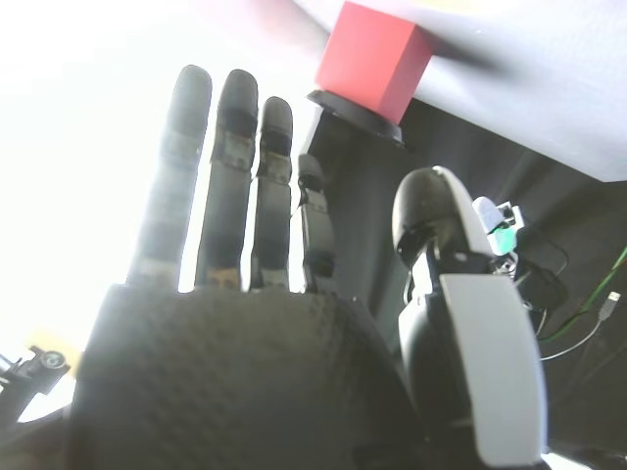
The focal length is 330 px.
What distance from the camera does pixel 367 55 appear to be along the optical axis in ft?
1.386

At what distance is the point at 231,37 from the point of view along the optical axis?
1.742 ft

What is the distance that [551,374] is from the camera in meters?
1.023

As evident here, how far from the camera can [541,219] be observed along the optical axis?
0.973 m

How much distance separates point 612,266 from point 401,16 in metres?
0.955

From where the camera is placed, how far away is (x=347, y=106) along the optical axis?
41.7 cm

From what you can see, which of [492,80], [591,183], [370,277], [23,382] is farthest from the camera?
[370,277]

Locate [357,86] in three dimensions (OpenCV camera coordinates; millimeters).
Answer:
(45, -229, 433)

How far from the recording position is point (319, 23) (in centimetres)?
61.1

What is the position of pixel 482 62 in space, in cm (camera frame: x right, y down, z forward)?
(20.2, -25.0, 40.8)

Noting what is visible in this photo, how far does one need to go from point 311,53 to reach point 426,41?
29.7 centimetres

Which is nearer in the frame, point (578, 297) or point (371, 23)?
point (371, 23)

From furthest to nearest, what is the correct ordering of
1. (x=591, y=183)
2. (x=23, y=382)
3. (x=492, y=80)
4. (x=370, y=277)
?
1. (x=370, y=277)
2. (x=591, y=183)
3. (x=492, y=80)
4. (x=23, y=382)

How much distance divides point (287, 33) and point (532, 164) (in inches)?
30.39

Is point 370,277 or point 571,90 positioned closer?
point 571,90

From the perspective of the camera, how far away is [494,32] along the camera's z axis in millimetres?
313

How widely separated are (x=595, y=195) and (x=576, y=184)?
5.6 centimetres

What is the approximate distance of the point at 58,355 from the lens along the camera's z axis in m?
0.353

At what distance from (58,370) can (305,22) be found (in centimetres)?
67.2

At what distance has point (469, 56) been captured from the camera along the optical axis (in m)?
0.412

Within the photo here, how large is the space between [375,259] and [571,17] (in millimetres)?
1011

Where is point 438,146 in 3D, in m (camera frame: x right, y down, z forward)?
(0.368, -0.359, 1.041)

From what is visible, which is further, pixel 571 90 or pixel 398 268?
pixel 398 268
